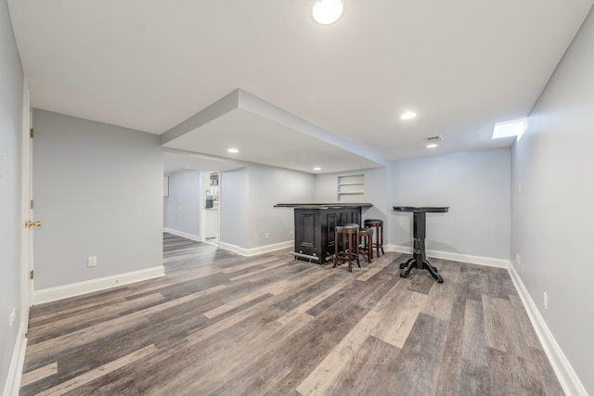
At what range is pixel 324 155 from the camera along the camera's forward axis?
13.1ft

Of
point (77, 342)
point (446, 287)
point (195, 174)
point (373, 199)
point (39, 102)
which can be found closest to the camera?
point (77, 342)

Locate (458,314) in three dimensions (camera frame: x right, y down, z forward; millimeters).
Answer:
(1711, 1235, 2307)

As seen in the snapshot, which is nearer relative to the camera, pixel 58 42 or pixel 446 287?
pixel 58 42

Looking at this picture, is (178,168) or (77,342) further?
(178,168)

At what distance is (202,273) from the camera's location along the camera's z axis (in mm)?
3596

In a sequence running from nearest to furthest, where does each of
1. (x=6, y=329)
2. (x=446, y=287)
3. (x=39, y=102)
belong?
(x=6, y=329) → (x=39, y=102) → (x=446, y=287)

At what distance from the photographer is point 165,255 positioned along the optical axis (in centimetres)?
466

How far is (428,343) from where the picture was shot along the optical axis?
6.05 feet

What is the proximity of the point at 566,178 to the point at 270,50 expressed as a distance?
86.4 inches

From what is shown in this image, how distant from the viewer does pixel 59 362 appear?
161 centimetres

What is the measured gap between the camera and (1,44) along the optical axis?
1.10 metres

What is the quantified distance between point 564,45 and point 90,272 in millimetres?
5023

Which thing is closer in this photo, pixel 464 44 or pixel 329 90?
pixel 464 44

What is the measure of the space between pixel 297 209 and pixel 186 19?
11.9 ft

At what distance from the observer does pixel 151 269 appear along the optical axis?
331 centimetres

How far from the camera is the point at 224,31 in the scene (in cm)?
133

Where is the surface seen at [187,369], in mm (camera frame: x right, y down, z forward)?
(-774, 1219, 1550)

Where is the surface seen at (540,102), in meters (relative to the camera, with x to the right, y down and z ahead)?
(2.31, -0.90, 2.07)

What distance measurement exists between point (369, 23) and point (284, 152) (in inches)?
105

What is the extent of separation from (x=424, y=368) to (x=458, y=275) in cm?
255

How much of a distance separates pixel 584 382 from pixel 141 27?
10.8ft

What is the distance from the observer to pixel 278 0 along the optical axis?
1124mm
